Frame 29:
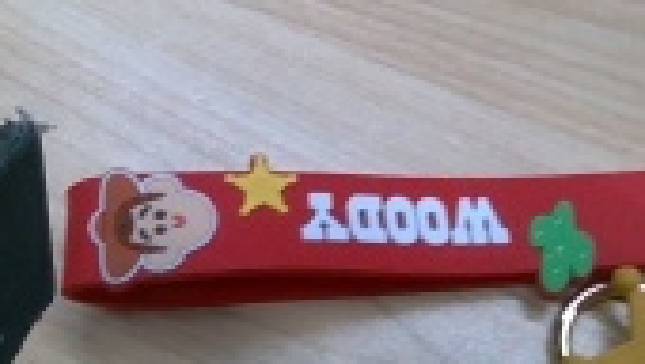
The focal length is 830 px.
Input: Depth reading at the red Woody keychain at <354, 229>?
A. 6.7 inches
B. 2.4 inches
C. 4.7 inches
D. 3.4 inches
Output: C
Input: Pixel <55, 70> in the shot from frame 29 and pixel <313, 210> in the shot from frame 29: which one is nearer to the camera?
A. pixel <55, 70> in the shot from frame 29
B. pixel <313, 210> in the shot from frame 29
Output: B
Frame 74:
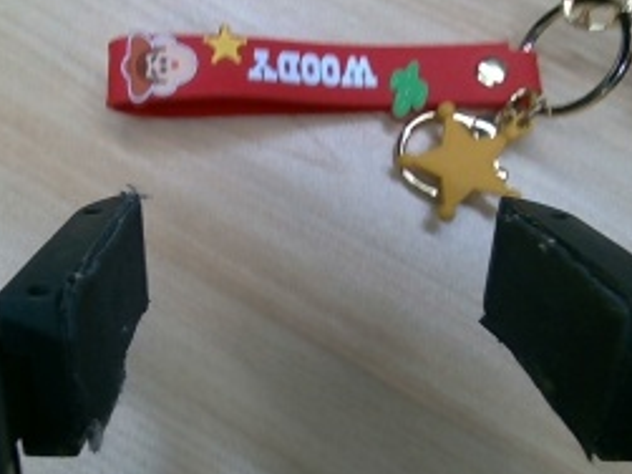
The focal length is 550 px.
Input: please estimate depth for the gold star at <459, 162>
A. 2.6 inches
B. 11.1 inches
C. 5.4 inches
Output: C
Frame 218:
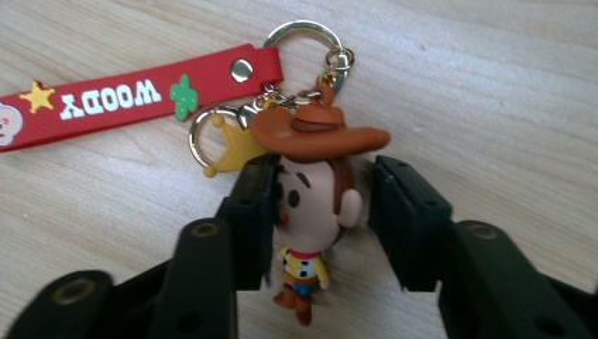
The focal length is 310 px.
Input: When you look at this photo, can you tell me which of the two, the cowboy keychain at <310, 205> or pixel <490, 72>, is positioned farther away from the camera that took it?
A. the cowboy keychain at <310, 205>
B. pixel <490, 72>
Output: B
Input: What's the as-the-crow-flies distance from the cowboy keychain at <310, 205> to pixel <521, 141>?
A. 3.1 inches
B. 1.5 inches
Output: A
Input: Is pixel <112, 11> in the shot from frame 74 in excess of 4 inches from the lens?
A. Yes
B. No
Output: A
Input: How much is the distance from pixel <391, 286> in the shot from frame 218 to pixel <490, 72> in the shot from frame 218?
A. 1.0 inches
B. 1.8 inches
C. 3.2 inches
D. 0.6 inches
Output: C
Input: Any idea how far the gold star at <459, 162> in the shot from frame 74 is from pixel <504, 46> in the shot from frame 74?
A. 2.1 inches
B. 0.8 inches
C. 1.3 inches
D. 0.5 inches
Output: C
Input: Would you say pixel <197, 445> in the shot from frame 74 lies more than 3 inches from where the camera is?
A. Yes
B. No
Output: A
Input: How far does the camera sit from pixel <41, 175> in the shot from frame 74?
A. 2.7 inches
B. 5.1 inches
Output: B
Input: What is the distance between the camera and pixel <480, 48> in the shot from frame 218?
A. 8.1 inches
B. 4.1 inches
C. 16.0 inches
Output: B
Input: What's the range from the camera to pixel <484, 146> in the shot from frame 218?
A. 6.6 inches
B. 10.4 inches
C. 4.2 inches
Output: C
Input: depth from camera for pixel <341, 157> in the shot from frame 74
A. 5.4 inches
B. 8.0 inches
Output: A
